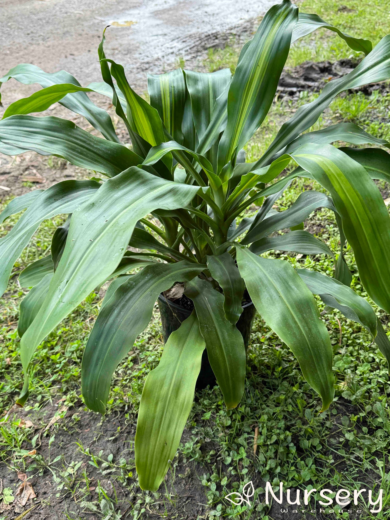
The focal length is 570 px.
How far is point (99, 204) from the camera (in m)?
0.945
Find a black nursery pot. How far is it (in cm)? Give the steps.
Location: (184, 312)
Endpoints: (160, 313), (245, 350)
Size in pixels = sqrt((245 - 160)^2 + (350 - 313)^2) = 93 px
Real size: about 21.5 cm
Distance from the camera = focal length * real size / size in pixels = 570 * 21.5 / 93 = 131.8 cm
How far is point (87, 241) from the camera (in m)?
0.895
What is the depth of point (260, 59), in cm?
123.3
